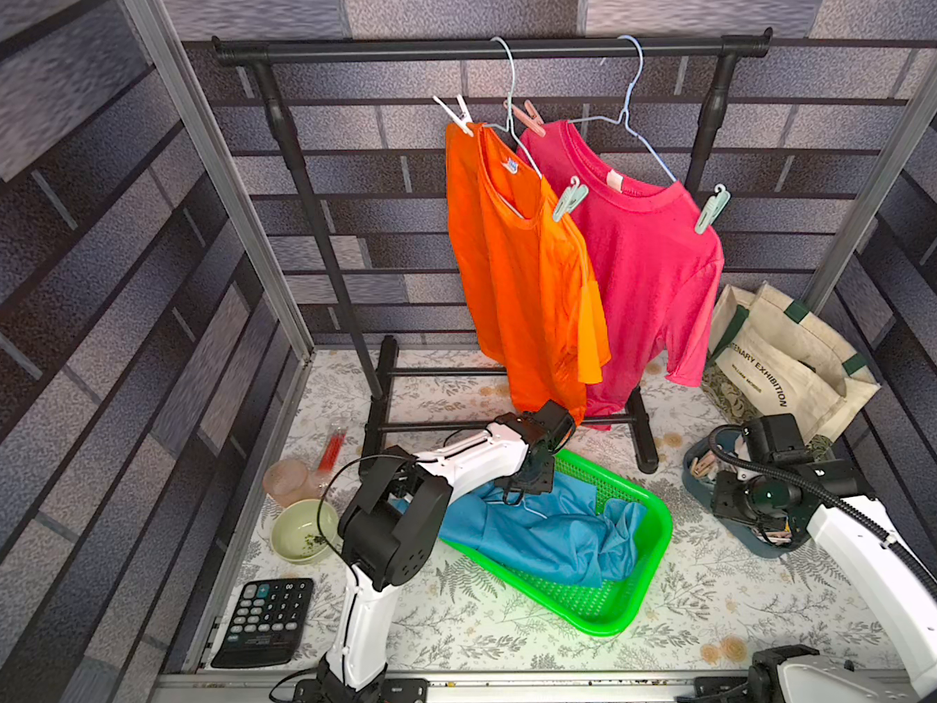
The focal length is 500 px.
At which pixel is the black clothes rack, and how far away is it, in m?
(638, 398), 1.113 m
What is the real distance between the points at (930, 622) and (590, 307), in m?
0.47
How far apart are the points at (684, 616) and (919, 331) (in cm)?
62.7
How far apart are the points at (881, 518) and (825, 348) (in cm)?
59.7
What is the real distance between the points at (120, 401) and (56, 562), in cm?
21.3
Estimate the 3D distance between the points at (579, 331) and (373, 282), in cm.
63.4
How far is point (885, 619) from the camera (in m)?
0.47
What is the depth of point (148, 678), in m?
0.76
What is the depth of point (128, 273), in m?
0.71
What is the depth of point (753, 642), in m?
0.82
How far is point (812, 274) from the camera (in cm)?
111.4
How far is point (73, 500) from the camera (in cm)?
62.2
